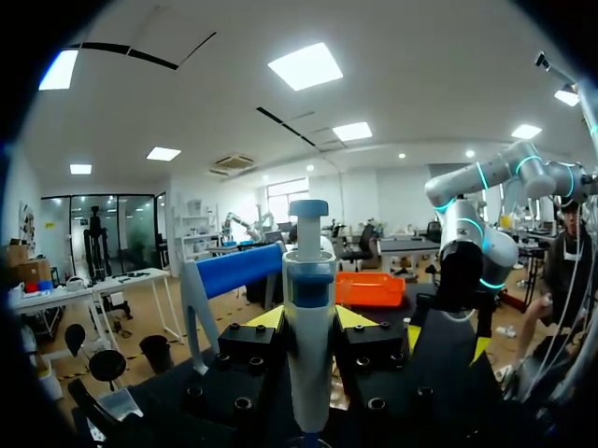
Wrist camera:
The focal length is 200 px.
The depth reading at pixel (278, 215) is 20.3 ft.
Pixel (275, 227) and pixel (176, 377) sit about 11.4 ft from each other.
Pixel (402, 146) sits 11.4 ft from the camera.
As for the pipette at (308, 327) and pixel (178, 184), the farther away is pixel (178, 184).
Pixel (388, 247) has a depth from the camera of 6.7 ft.
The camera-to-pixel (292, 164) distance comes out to 14.9 ft.
